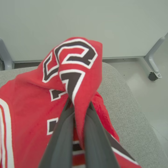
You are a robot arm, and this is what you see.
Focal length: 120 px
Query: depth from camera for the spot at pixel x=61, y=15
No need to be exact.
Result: 51 centimeters.
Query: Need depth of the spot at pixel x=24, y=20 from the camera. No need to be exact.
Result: 48 centimeters.
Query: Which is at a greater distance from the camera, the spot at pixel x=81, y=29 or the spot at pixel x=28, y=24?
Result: The spot at pixel x=81, y=29.
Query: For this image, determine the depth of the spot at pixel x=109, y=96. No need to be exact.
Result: 29 centimeters.
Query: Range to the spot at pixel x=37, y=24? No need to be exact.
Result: 51 centimeters.
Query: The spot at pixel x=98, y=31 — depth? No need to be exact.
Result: 64 centimeters.
